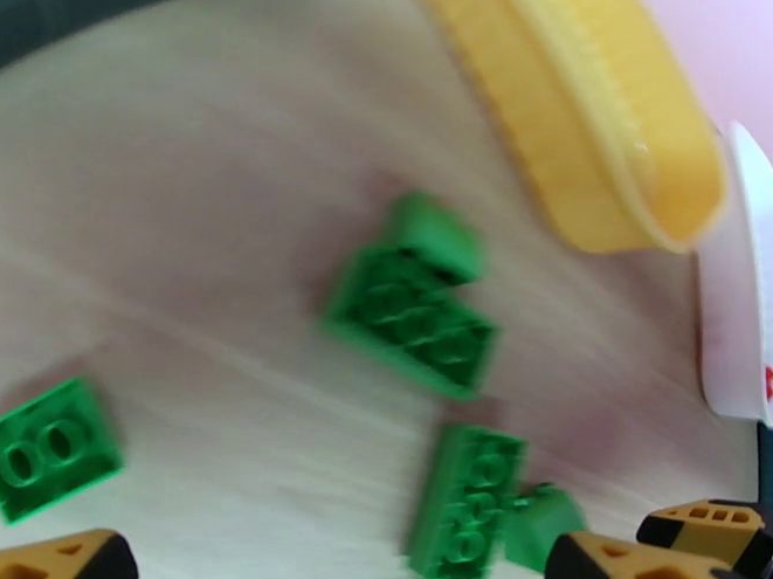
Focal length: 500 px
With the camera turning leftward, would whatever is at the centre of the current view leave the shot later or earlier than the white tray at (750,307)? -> later
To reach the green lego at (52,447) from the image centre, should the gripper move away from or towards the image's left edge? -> towards
